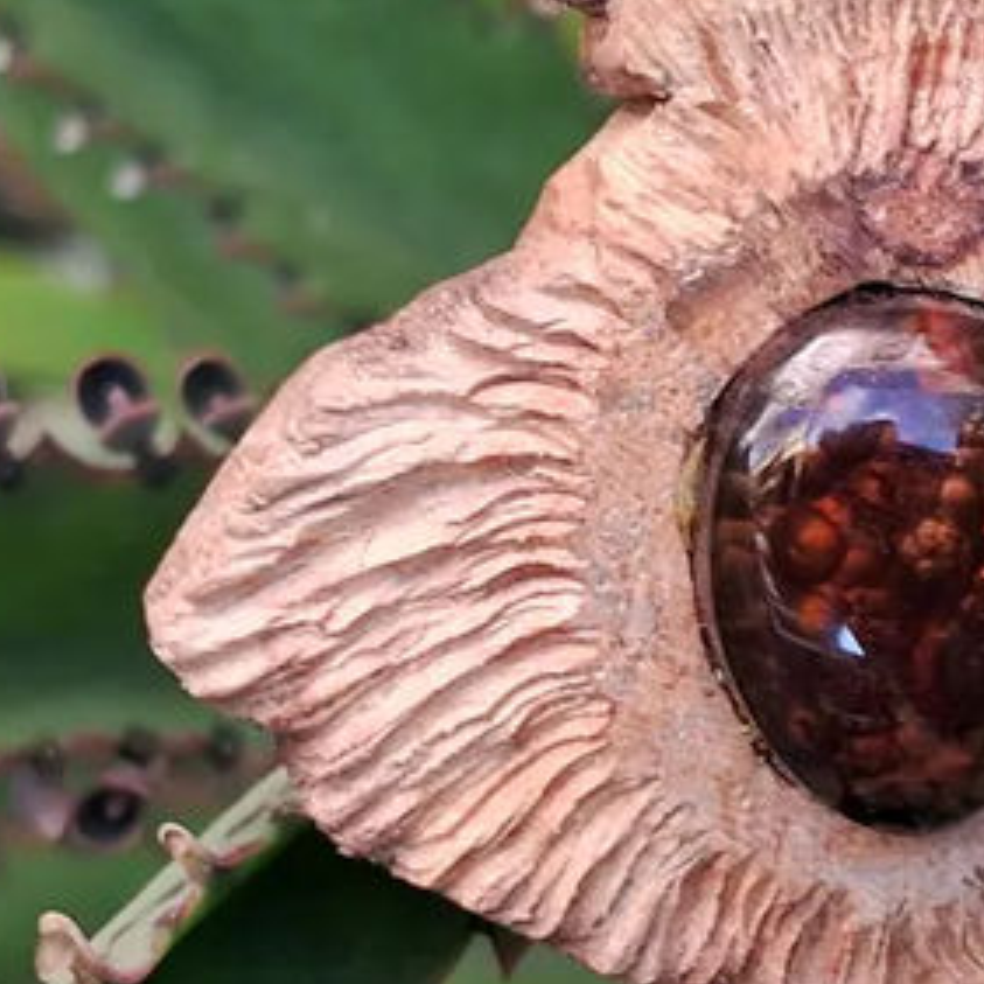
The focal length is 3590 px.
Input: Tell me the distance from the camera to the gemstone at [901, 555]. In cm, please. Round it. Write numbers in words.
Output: fourteen centimetres
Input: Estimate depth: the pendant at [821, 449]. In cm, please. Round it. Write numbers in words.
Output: thirteen centimetres
